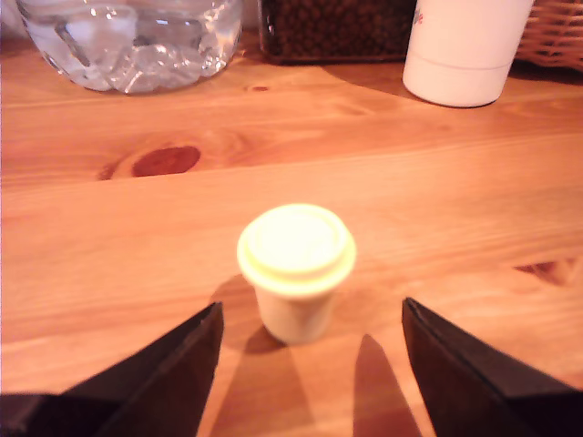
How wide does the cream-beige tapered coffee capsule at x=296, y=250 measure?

approx. 3.3 cm

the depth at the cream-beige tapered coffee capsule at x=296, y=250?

approx. 11.9 cm

